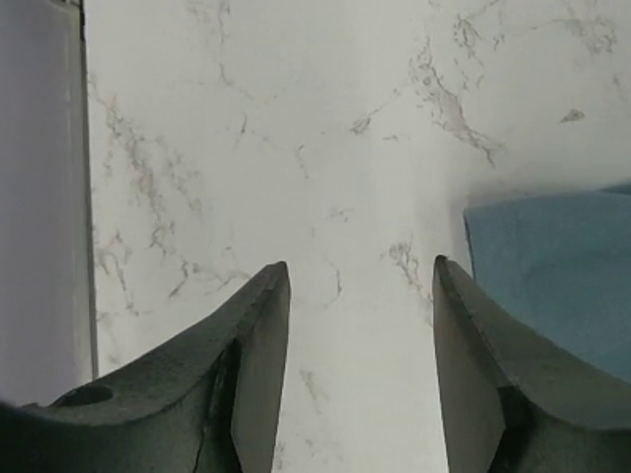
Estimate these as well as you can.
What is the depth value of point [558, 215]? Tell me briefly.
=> The depth of point [558, 215] is 30.4 cm.
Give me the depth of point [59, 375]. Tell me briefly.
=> The camera sees point [59, 375] at a depth of 43.9 cm.
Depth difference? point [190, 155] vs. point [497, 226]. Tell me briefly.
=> Relative to the camera, point [190, 155] is deeper than point [497, 226] by 6.4 cm.
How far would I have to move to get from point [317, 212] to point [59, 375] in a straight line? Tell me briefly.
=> A straight line from point [317, 212] to point [59, 375] would be 22.2 cm long.
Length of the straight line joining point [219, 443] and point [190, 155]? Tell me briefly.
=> The 3D distance between point [219, 443] and point [190, 155] comes to 31.2 cm.
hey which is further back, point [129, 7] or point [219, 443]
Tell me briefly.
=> Comparing point [219, 443] and point [129, 7], the more distant object is point [129, 7].
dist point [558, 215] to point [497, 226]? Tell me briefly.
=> In the real scene, point [558, 215] and point [497, 226] are separated by 3.0 cm, point to point.
